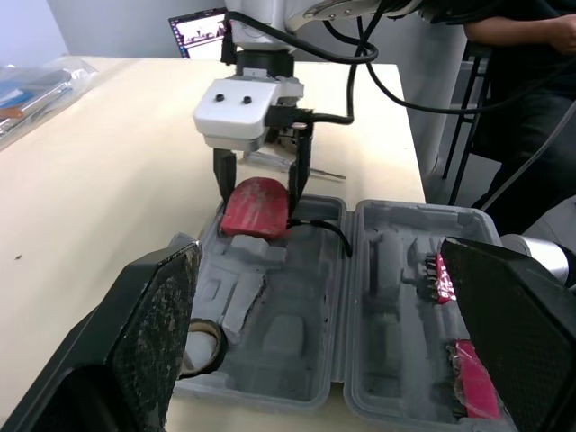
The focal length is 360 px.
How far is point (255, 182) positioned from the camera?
13.33 inches

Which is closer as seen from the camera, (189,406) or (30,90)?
(189,406)

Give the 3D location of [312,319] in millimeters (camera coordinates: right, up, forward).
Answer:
(15, -69, 241)

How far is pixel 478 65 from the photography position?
1003mm

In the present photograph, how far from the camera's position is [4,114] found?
49.5 cm

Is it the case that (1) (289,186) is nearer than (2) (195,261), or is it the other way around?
(2) (195,261)

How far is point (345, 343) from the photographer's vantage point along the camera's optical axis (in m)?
0.219

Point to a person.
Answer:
(503,54)

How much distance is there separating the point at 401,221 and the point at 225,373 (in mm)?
196

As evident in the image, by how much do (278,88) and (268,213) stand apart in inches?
4.21

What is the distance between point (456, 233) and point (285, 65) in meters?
0.203

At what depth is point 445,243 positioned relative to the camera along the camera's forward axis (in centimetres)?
10.2

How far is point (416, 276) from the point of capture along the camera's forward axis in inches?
10.50

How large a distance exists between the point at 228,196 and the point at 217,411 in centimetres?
18.5

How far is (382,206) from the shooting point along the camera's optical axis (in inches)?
12.85

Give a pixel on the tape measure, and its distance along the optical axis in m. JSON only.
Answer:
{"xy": [255, 205], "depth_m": 0.318}

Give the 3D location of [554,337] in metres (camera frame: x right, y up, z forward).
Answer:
(0.045, -0.021, 0.060)

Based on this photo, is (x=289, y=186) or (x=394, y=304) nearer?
(x=394, y=304)

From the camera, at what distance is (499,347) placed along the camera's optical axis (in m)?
0.077
